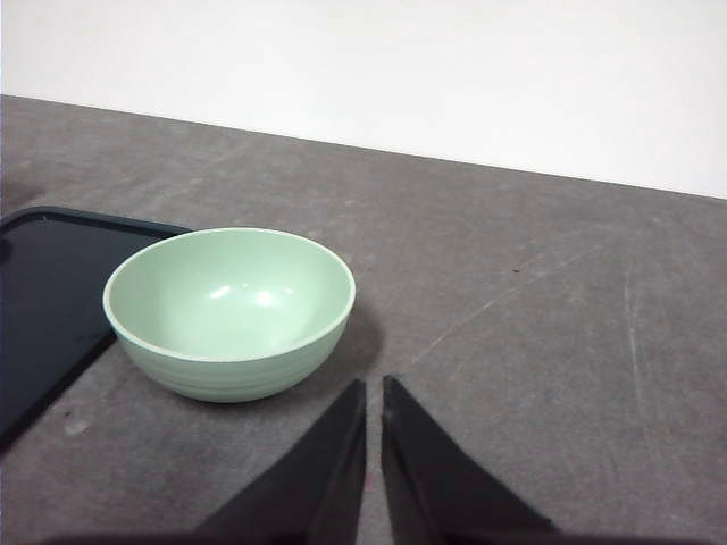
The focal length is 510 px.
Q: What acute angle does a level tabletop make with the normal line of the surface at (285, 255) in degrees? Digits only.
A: 23
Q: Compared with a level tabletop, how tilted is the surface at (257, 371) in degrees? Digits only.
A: 78
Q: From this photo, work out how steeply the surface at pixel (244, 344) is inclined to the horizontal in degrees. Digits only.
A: 4
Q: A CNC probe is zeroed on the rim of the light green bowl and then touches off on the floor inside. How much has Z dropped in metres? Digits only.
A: 0.055
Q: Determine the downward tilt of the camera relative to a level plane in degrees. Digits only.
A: 31
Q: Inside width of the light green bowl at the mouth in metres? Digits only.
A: 0.132
